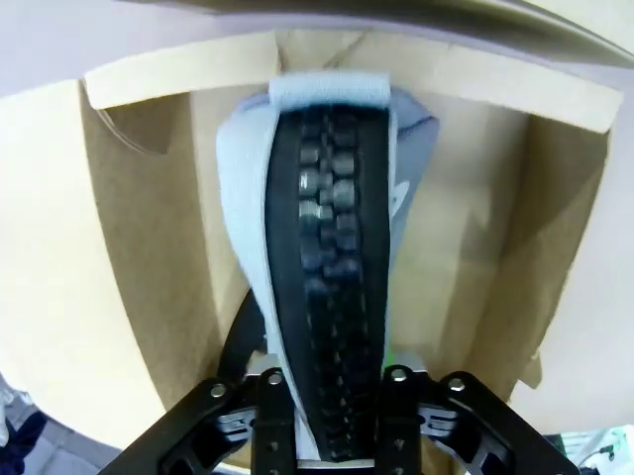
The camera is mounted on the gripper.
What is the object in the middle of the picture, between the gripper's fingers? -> It is a grey-blue fabric pouch with a chunky black zip.
ok so the grey-blue zip pouch seen at (326, 198) and the spot at (133, 283), which one is further away from the camera in this shot
Tell me briefly. -> The spot at (133, 283) is deeper.
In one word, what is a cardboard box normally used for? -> Storage
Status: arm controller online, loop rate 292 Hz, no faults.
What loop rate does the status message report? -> The reported loop rate is 292 Hz.
Estimate depth: the spot at (343, 399). Use centimetres. Tell me briefly. -> It's roughly 8.5 centimetres from the lens.
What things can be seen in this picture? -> Open cardboard box, grey-blue zip pouch, black gripper, pale surface
